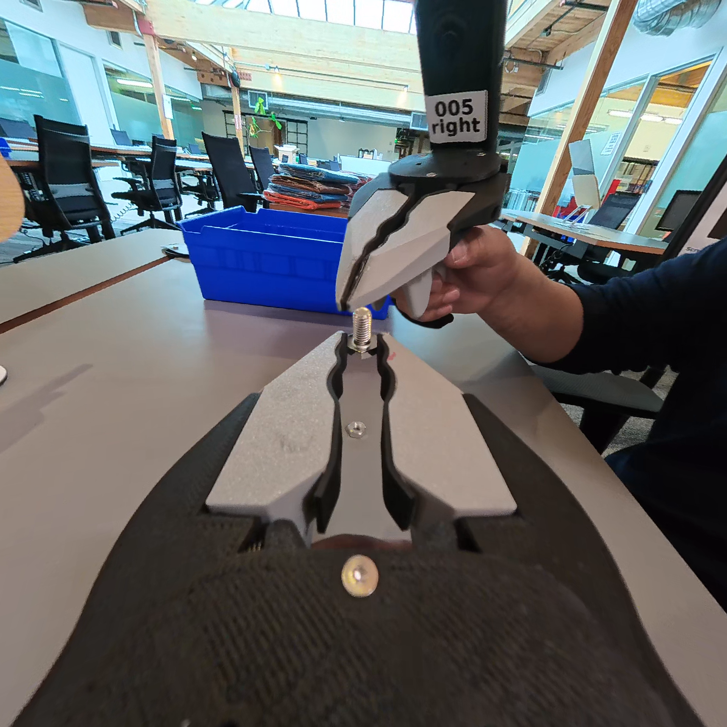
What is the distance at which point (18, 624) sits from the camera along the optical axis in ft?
0.434

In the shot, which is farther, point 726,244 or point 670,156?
point 670,156

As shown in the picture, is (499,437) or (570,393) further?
(570,393)

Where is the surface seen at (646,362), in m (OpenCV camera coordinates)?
(0.329, -0.001, 0.354)

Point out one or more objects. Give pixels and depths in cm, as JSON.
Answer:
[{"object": "blue bin", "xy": [267, 259], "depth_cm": 39.5}, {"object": "grey table", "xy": [118, 373], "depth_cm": 28.0}, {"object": "silver bolt", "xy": [362, 323], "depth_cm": 13.0}, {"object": "small loose nut", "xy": [356, 428], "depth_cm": 25.4}]

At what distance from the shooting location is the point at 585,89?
3185 mm

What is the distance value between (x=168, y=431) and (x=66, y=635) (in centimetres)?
12.0

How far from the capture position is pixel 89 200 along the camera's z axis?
242.4cm

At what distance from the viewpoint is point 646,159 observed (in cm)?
426.4

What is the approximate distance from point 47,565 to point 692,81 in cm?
644.6

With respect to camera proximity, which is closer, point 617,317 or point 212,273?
point 617,317

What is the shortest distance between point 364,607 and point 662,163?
5.690 meters

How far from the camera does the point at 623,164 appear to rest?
445.3 centimetres

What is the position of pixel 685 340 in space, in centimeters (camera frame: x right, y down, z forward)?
(33.8, -2.4, 32.0)

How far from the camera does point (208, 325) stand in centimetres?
37.6

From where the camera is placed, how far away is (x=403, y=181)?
196 mm

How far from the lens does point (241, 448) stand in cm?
7.7

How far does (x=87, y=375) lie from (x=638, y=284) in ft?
1.859
